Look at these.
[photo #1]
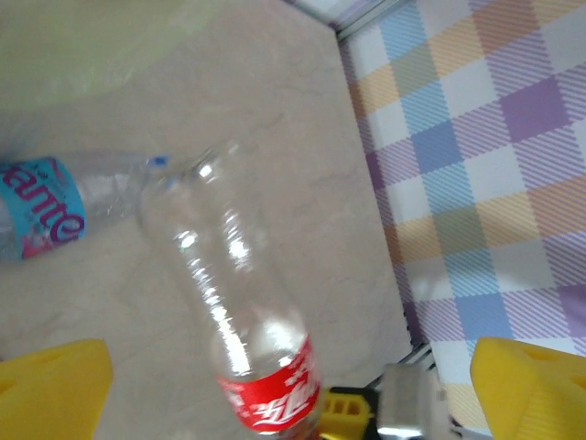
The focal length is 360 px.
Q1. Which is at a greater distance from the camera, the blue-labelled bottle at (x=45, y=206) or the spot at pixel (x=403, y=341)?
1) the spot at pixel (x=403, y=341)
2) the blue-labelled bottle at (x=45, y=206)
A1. 1) the spot at pixel (x=403, y=341)

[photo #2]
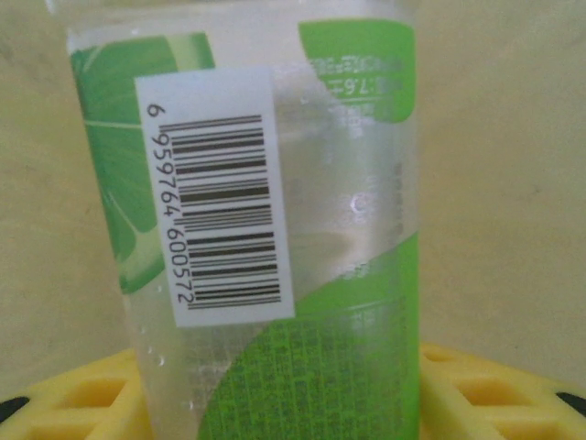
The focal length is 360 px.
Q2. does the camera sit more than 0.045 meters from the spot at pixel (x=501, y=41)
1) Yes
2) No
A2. 1) Yes

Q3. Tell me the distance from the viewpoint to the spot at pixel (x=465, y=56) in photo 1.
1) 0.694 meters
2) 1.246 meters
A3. 1) 0.694 meters

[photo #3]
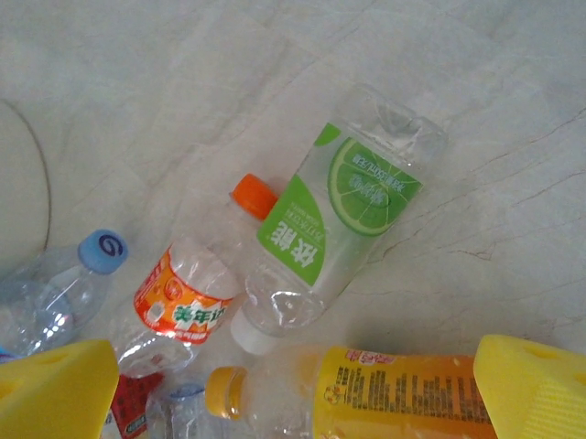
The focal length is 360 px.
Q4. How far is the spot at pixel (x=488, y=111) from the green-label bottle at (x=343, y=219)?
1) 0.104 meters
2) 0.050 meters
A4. 1) 0.104 meters

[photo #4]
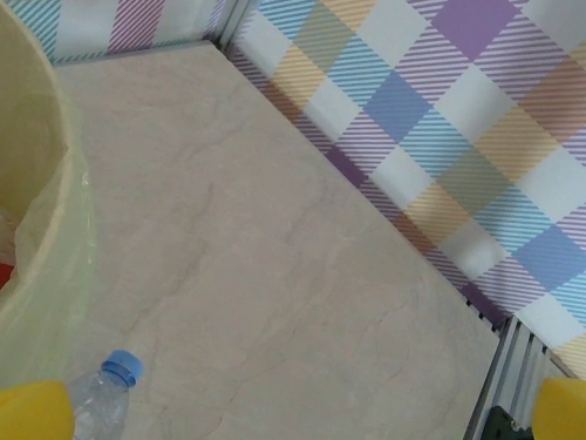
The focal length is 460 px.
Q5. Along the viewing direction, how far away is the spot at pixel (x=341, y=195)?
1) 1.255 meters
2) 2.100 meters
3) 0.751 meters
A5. 3) 0.751 meters

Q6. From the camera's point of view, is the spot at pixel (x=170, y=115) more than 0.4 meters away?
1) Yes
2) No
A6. 1) Yes

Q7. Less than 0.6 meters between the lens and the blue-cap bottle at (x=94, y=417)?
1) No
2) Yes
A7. 2) Yes

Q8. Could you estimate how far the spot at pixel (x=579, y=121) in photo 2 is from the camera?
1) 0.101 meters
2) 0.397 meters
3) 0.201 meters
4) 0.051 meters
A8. 1) 0.101 meters

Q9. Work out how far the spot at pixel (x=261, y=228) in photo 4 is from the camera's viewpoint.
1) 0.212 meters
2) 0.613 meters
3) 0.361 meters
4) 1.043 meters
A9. 2) 0.613 meters

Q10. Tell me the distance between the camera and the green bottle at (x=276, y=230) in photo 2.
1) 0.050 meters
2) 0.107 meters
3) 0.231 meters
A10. 1) 0.050 meters

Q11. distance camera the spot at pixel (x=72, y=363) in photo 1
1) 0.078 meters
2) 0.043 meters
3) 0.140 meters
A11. 1) 0.078 meters

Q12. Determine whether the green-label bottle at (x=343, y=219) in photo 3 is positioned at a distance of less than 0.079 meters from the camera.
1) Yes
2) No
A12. 2) No

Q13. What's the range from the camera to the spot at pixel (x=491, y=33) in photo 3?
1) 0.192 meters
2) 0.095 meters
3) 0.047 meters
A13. 1) 0.192 meters

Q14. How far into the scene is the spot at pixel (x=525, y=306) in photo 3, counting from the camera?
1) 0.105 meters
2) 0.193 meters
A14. 2) 0.193 meters

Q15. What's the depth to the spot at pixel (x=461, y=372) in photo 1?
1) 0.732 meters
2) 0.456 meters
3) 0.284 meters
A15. 1) 0.732 meters

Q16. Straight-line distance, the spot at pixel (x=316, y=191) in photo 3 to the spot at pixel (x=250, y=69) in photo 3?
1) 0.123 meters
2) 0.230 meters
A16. 1) 0.123 meters

